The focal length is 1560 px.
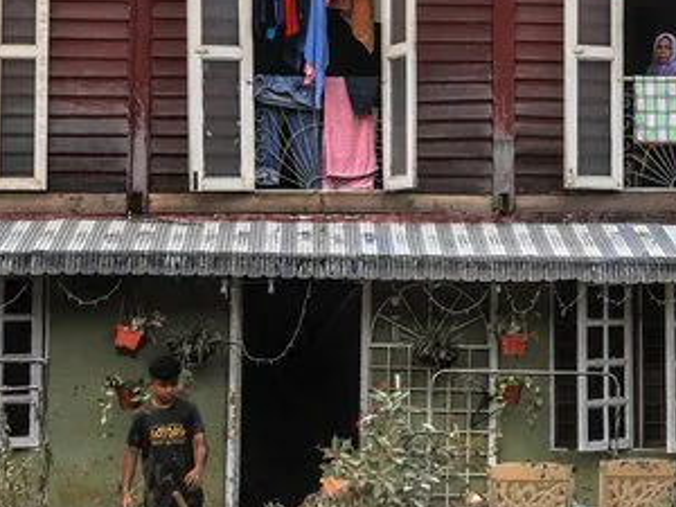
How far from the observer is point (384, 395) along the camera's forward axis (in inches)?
353

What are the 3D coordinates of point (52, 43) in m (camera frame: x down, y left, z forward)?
(-1.59, 2.15, 12.02)

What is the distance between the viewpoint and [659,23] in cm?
1547

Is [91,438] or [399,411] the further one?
[91,438]

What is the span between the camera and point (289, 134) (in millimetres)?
12305

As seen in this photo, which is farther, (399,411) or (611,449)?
(611,449)

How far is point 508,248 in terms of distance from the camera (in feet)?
37.0

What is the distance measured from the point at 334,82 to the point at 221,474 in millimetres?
3142

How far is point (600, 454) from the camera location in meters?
11.8

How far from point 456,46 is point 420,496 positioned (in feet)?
14.6

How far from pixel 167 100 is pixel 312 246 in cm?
173

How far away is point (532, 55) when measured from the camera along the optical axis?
12.0 metres

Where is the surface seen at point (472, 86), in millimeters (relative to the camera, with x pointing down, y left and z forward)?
(-1288, -1033, 11964)

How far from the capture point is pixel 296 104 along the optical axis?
1223 cm

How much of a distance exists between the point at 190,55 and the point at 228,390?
2.55 meters

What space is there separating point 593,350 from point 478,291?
1.02 m

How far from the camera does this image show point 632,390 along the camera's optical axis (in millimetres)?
11932

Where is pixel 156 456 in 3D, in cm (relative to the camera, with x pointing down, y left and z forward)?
(131, 117, 1025)

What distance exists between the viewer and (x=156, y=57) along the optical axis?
1205 cm

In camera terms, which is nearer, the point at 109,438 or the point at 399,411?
the point at 399,411

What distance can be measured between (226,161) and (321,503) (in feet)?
12.1
